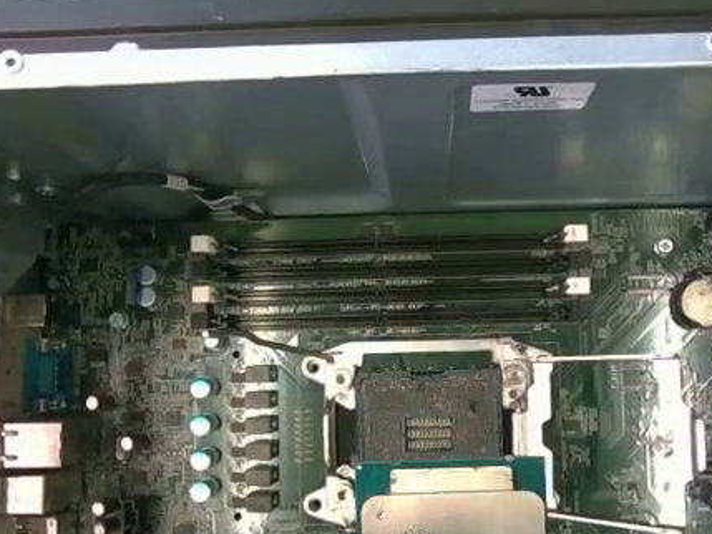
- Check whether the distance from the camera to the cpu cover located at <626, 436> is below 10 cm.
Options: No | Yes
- No
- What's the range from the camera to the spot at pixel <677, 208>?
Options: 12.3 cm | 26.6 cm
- 26.6 cm
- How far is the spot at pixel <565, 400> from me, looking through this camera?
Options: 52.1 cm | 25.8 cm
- 25.8 cm
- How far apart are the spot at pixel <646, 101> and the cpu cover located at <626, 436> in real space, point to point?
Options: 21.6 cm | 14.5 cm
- 14.5 cm
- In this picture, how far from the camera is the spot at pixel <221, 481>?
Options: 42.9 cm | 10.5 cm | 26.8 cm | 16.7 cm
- 26.8 cm
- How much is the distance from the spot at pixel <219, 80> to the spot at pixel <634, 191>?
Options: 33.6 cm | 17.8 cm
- 17.8 cm
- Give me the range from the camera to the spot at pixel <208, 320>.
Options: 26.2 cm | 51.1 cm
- 26.2 cm
